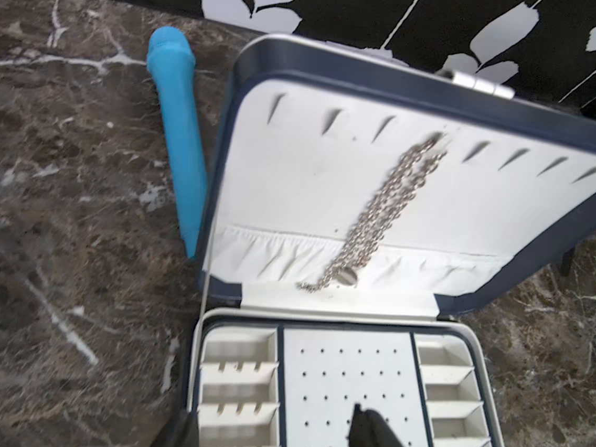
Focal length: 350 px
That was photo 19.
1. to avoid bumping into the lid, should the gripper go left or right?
left
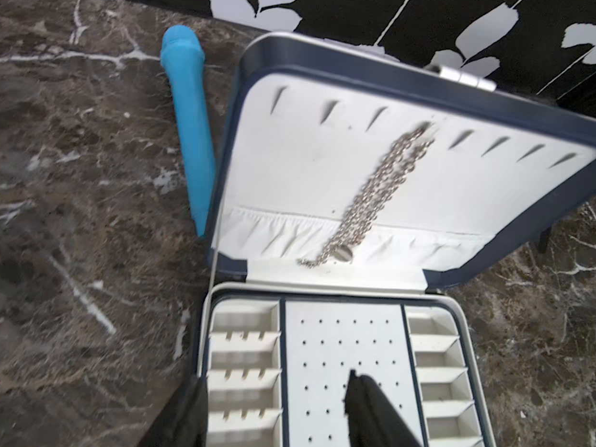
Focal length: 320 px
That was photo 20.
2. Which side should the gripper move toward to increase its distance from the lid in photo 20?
left
